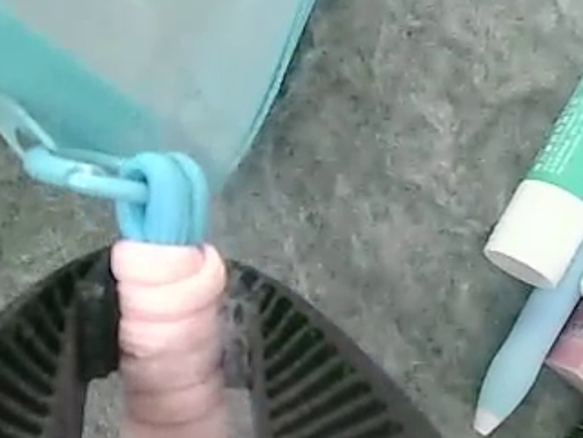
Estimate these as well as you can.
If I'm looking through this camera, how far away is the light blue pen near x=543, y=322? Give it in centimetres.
It's about 22.3 cm away.
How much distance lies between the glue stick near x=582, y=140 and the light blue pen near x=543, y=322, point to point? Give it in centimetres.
Around 4.8 cm, point to point.
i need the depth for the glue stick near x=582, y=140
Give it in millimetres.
The glue stick near x=582, y=140 sits about 217 mm away.
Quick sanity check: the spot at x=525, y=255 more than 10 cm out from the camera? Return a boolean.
True
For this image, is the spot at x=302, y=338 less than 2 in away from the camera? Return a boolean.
False
